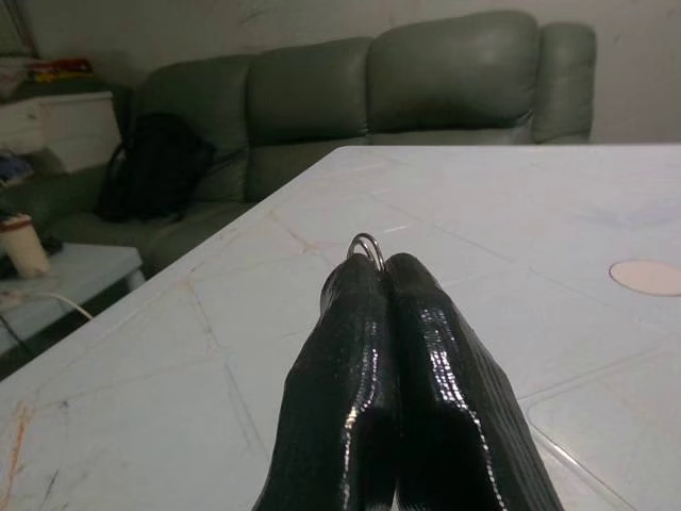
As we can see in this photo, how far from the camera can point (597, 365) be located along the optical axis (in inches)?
9.06

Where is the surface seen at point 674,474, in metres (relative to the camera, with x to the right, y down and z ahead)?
(0.137, 0.090, 0.173)

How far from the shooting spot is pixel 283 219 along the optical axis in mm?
483

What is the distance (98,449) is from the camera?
220 mm

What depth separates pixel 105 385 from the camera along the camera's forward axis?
0.263 metres

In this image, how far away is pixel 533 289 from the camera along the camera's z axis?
302mm

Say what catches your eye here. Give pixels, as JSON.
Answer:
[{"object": "thin metal key ring", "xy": [366, 247]}]

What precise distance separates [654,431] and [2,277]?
129.9 cm

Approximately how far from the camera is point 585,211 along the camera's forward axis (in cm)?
41.4

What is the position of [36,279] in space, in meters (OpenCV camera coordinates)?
(-0.769, 0.071, 1.086)

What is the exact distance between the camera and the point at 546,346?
24.8 centimetres

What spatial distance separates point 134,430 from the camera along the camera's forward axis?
229mm

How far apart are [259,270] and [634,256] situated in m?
0.303

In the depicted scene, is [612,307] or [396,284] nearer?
[396,284]

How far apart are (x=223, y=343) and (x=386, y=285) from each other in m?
0.231

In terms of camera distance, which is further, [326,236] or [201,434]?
[326,236]

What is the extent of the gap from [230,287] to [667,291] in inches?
12.49

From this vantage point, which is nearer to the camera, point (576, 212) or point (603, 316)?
point (603, 316)
